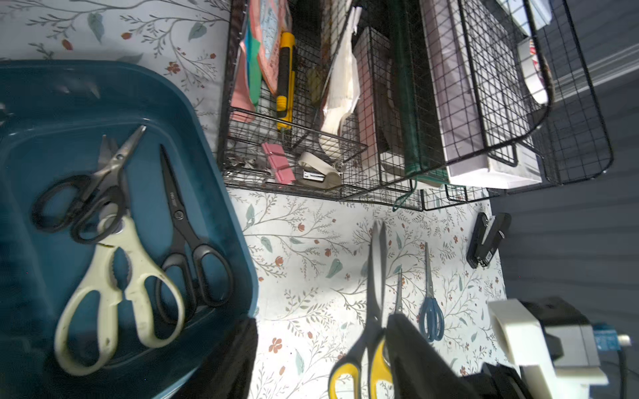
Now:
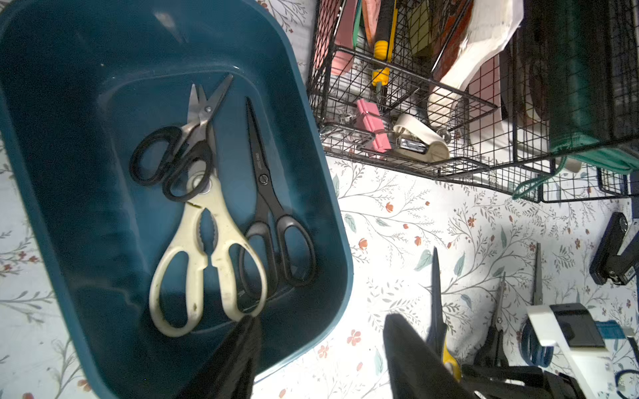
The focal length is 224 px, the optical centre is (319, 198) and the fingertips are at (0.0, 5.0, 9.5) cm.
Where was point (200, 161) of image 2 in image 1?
[112, 205]
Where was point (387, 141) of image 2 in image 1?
[291, 174]
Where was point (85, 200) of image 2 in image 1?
out of view
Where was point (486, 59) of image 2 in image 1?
[344, 117]
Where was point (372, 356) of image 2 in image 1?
[293, 359]
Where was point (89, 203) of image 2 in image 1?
out of view
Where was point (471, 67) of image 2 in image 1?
[337, 122]
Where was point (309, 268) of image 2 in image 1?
[227, 289]
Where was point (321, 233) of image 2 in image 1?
[234, 256]
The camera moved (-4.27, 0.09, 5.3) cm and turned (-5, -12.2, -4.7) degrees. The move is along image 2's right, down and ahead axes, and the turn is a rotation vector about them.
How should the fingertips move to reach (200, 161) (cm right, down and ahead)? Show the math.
Same point in image 1: (112, 205)
Lens distortion: small, but non-square pixels can throw off triangulation
Estimated depth ≈ 19.5 cm
Right of the camera ≈ -10.3 cm
Down from the camera ≈ -3.0 cm
Offset = (right, down, depth) − fingertips = (-10.3, -3.0, 19.5) − (0.0, 5.0, 9.5) = (-10.3, -8.0, 10.0) cm
Between the fingers? no
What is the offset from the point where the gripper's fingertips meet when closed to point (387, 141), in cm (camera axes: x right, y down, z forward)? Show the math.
Same point in image 1: (291, 174)
Lens distortion: small
Without the rotation = (291, 174) rotated by (5, 12.2, 4.7) degrees = (342, 154)
Disparity in x = 342 − 387 = -45 px
Pixels from centre = 342 − 319 = 23 px
Depth = (focal length × move right − pixels from centre × move ahead) / disparity = (224 × (-4.27) − 23 × 5.3) / (-45) = (-956.48 − 121.9) / (-45) = -1078.38 / (-45) = 24.0 cm
Right of the camera ≈ 7.3 cm
Down from the camera ≈ -5.8 cm
Offset = (right, down, depth) − fingertips = (7.3, -5.8, 24.0) − (0.0, 5.0, 9.5) = (7.3, -10.8, 14.5) cm
Between the fingers? no
